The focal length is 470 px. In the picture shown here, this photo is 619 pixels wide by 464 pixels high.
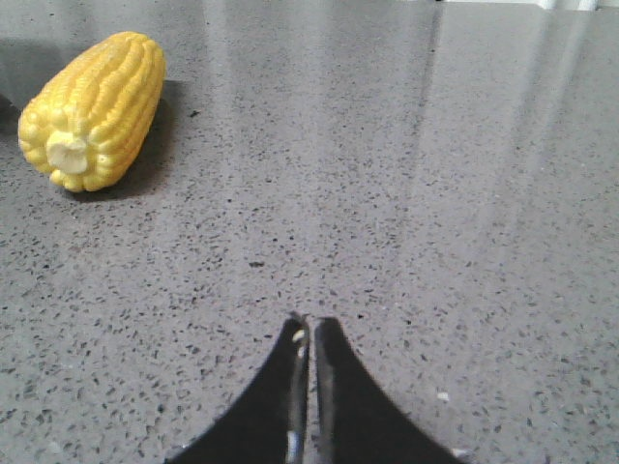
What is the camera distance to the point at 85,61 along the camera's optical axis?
0.833ft

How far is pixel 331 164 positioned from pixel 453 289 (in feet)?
0.355

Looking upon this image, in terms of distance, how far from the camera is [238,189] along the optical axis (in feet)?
0.804

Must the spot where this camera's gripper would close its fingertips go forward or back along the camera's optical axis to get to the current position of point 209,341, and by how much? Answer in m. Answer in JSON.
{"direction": "forward", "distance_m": 0.050}

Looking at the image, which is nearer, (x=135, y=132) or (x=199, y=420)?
(x=199, y=420)

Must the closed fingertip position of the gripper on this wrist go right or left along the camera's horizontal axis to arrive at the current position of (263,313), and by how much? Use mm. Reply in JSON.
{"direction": "left", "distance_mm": 19}

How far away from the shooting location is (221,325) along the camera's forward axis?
17.3cm

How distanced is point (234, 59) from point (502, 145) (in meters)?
0.236

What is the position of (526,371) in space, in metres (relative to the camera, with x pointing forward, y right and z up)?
(0.162, 0.072, -0.051)

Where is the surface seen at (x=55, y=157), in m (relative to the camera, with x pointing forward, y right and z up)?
(0.213, -0.115, 0.029)

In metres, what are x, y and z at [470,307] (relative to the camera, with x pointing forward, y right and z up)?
(0.184, 0.061, -0.033)

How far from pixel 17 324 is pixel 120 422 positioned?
0.198 feet

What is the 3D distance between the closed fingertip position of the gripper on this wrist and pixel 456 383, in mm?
65

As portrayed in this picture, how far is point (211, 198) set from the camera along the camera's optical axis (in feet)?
0.782

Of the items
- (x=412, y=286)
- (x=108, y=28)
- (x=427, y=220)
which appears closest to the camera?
(x=412, y=286)

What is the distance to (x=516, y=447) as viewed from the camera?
0.462 ft

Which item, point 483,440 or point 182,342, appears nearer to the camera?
point 483,440

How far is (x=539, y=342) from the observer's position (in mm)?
172

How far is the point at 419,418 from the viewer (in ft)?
0.481

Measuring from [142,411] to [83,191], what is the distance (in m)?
0.134

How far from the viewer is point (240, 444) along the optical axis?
6.5 centimetres

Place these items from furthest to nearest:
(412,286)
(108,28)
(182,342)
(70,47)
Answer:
(108,28) → (70,47) → (412,286) → (182,342)

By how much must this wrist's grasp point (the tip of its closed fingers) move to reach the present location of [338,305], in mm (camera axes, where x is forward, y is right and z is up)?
(65, 9, -1)

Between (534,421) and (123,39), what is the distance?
11.66 inches

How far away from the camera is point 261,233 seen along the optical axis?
217mm

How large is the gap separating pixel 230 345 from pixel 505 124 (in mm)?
247

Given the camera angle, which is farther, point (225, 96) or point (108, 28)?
point (108, 28)
